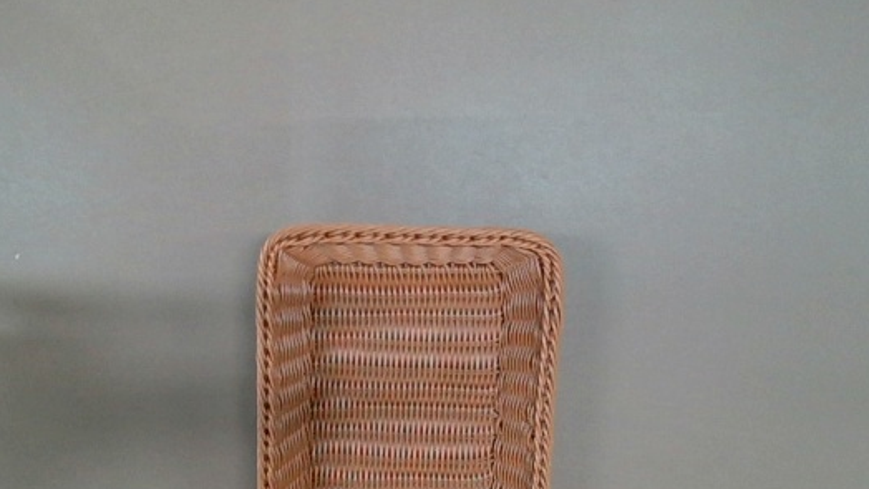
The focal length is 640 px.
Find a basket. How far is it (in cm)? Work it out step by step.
Position in the image: (281, 406)
Edge pixels: (260, 422), (553, 427)
Span in the image = sqrt((553 - 260)^2 + (427 - 422)^2) = 293 px
Real span ≈ 24.3 cm
Depth = focal length * real span / span in the image = 640 * 24.3 / 293 = 53.1 cm
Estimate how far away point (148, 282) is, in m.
0.573
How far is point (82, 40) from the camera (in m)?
0.544
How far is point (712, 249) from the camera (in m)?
0.562
